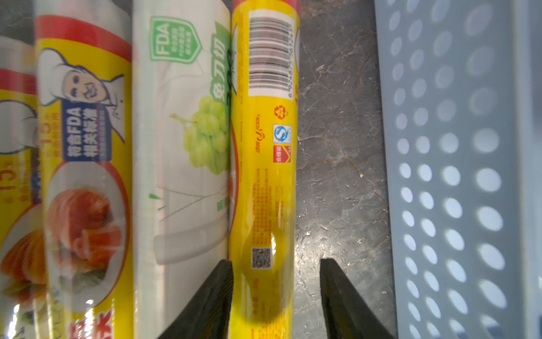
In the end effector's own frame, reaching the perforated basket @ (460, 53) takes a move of 0.08 m right, 0.09 m up and 0.04 m forward.
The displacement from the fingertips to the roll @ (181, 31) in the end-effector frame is 0.04 m left, 0.10 m up and 0.04 m forward.
